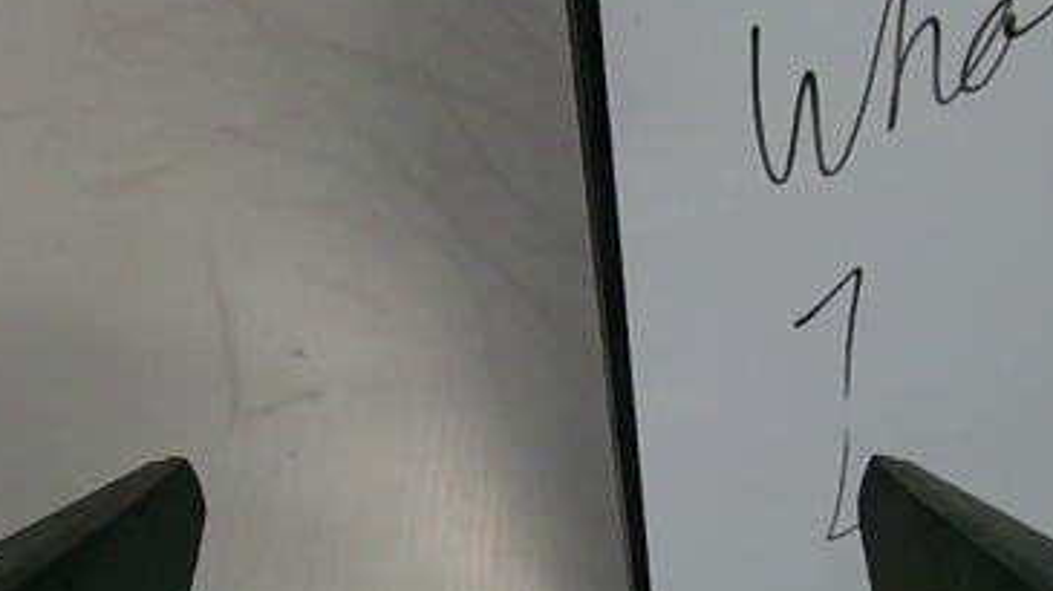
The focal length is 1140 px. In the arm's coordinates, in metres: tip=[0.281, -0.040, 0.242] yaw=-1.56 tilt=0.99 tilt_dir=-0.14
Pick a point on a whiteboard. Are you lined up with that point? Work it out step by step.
Whiteboard: at (1016, 21)
Where the gripper would land if lowered vertically: (374, 456)
Offset right in the picture ≈ 0.136 m
Offset up in the picture ≈ 0.105 m
Picture right, in the arm's axes = (cos(yaw), sin(yaw)) = (cos(-1.56), sin(-1.56)) = (0.011, -1.000)
Picture up, in the arm's axes = (-sin(yaw), cos(yaw)) = (1.000, 0.011)
Move = offset right * picture right + offset up * picture up = 0.136 * (0.011, -1.000) + 0.105 * (1.000, 0.011) = (0.106, -0.135) m
Target = tip + move = (0.281, -0.040) + (0.106, -0.135) = (0.387, -0.175) m
Distance to move = sqrt(0.106^2 + (-0.135)^2) = 0.172 m
Lined up (within 0.02 m)? 0.172 >= 0.02, so no
